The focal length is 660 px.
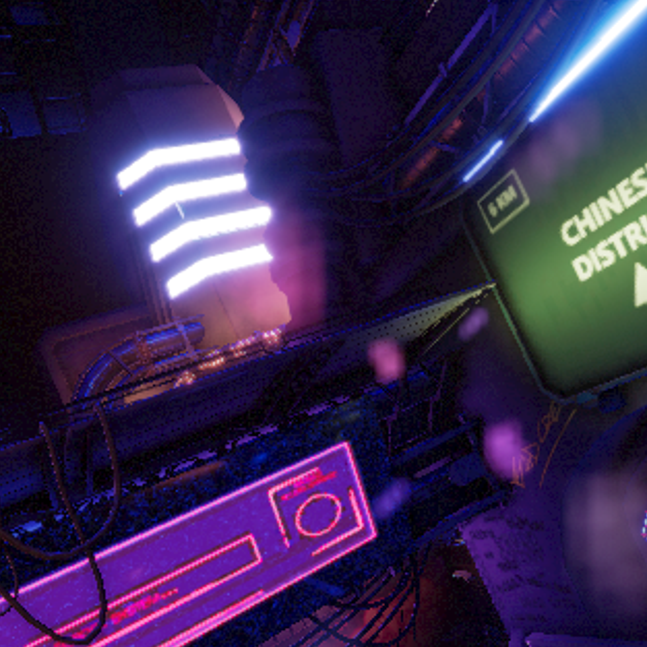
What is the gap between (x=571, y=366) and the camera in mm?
14216

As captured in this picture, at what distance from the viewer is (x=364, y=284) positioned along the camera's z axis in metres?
20.6

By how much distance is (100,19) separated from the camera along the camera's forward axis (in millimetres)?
68351

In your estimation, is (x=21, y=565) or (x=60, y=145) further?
(x=60, y=145)

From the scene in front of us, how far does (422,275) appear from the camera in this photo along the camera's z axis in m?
19.3

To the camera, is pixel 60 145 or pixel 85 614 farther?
pixel 60 145

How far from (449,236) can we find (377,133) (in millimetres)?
5774

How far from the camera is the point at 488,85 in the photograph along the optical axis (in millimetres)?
15067

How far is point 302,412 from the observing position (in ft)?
52.5

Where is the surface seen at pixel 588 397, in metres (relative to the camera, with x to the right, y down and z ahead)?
(5.86, 1.65, 13.73)

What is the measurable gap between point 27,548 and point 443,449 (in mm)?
11915

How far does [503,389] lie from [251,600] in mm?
8371

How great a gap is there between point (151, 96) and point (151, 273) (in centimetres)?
1114

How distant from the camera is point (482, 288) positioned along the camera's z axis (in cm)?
1340

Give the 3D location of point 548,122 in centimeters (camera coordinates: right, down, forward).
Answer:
(455, -394, 1310)

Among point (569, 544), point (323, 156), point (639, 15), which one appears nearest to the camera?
point (639, 15)

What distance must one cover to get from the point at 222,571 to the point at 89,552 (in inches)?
222

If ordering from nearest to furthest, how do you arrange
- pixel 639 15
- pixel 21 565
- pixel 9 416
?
pixel 639 15, pixel 21 565, pixel 9 416

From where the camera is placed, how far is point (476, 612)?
38834 millimetres

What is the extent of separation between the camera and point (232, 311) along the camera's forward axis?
42993mm

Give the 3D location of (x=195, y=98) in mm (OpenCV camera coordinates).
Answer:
(-7797, -14400, 47572)

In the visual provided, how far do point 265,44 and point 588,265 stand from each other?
47.1 m

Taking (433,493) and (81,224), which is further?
(81,224)
